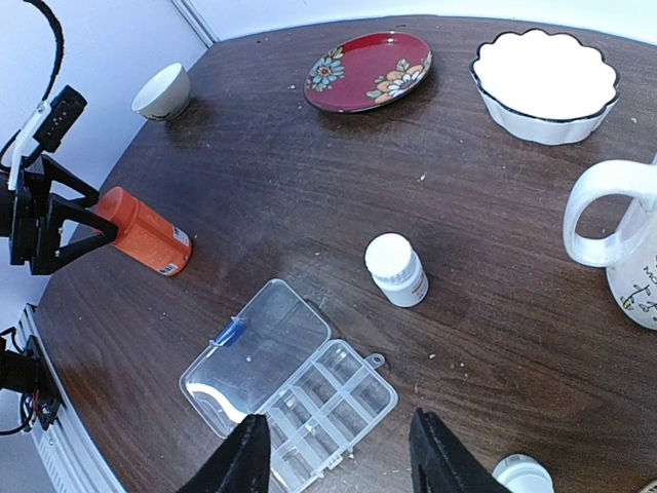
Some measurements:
What distance separates the open pill box at [269, 363] from the spot at [356, 119]?
Options: 463 millimeters | 146 millimeters | 260 millimeters | 825 millimeters
260 millimeters
Is the spot at [398, 274] in front of the spot at [376, 289], as seen from the camera?
Options: No | Yes
Yes
Can you tell me which is farther away, the open pill box at [269, 363] or the spot at [459, 88]?
Options: the spot at [459, 88] | the open pill box at [269, 363]
the spot at [459, 88]
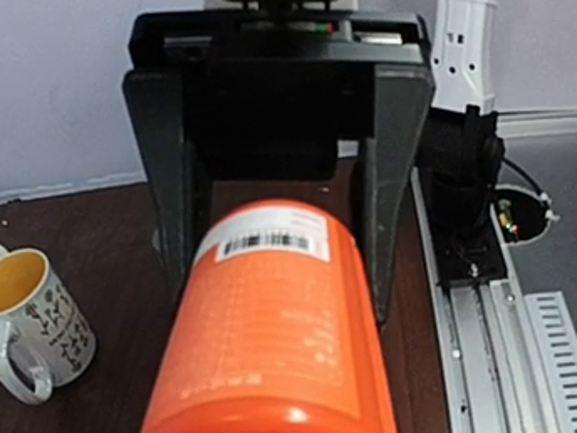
What distance separates the spot at [299, 388] from the spot at [551, 292]?
Options: 347 millimeters | 488 millimeters
488 millimeters
Is the spot at [123, 197] in front of the spot at [277, 432], as seen from the camera?
Options: Yes | No
No
Can you tell me which is farther away, the spot at [66, 104] or the spot at [551, 292]?
Options: the spot at [551, 292] | the spot at [66, 104]
the spot at [66, 104]
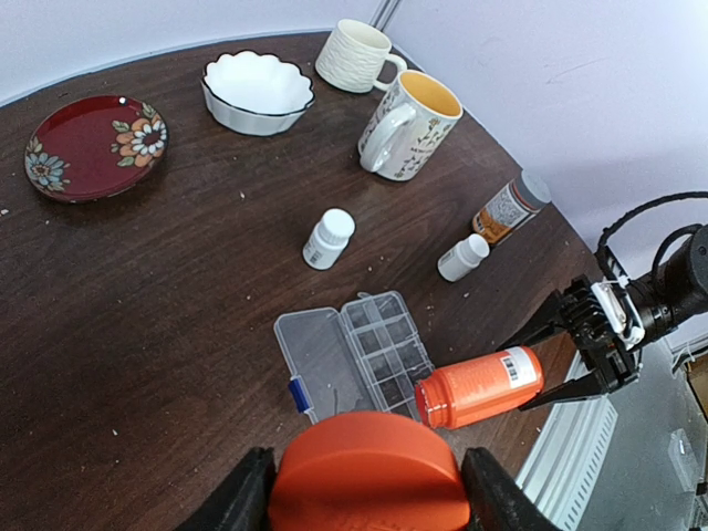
What distance separates the amber grey-capped bottle at [511, 207] from the orange cap at [368, 476]?
Options: 1777 millimeters | 415 millimeters | 674 millimeters | 1095 millimeters
415 millimeters
Is the amber grey-capped bottle at [511, 207] in front of the orange cap at [368, 476], as seen from the camera?
Options: No | Yes
No
Can you tell me which is farther away, the spot at [63, 91] or the spot at [372, 95]?
Options: the spot at [63, 91] | the spot at [372, 95]
the spot at [372, 95]
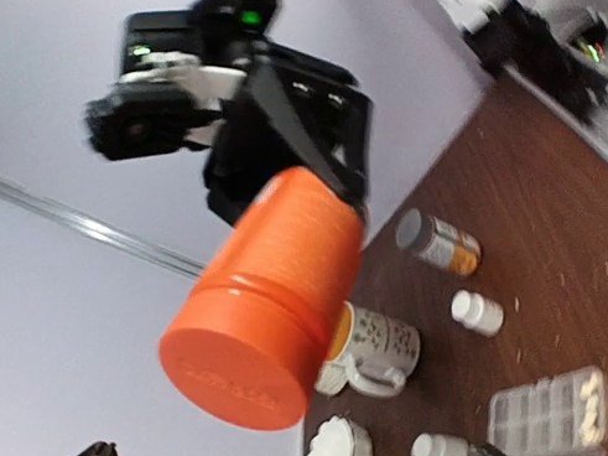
What distance separates the spot at [48, 35] from the box at [556, 413]?
Options: 1442 millimeters | 414 millimeters | 627 millimeters | 951 millimeters
951 millimeters
Is the spot at [436, 42] in front of the spot at [564, 376], as seen from the camera?
Options: Yes | No
No
Can you tell me which is farther away, the box at [556, 413] or the spot at [291, 440]?
Options: the spot at [291, 440] | the box at [556, 413]
the spot at [291, 440]
